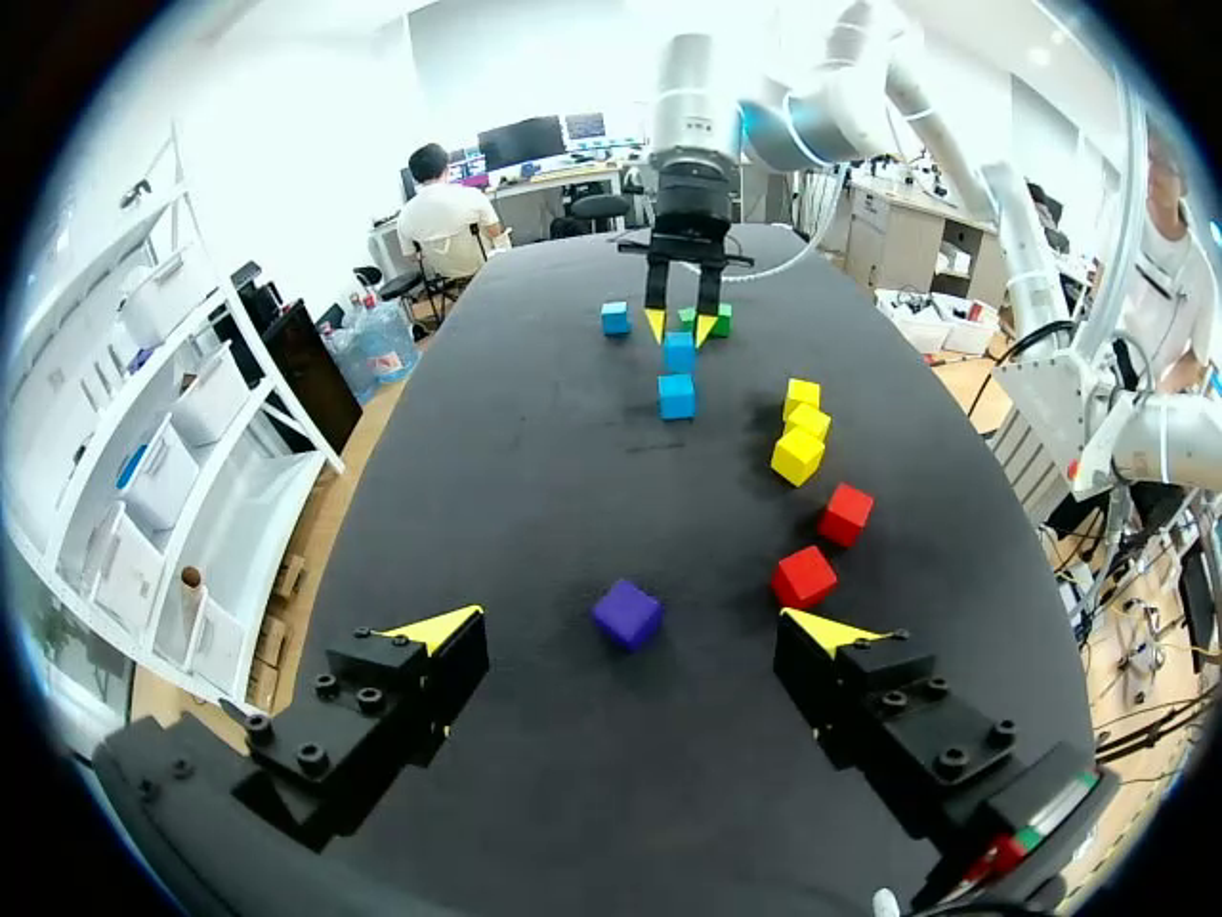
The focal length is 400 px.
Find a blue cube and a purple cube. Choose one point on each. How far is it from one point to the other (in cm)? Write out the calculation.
Blue cube: at (676, 390), depth ≈ 35.5 cm
Purple cube: at (625, 612), depth ≈ 22.8 cm
Gap in the image plane ≈ 16.1 cm
Depth gap = 35.5 - 22.8 = 12.7 cm
Straight-line distance = √(gap in the image plane² + depth gap²) = √(16.1² + 12.7²) = 20.5 cm
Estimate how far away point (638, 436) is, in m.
0.363
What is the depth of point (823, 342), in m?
0.443
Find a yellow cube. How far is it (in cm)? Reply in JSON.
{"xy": [799, 453], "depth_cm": 29.3}
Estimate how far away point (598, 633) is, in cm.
24.8
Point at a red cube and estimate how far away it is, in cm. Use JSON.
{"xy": [804, 577], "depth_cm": 22.7}
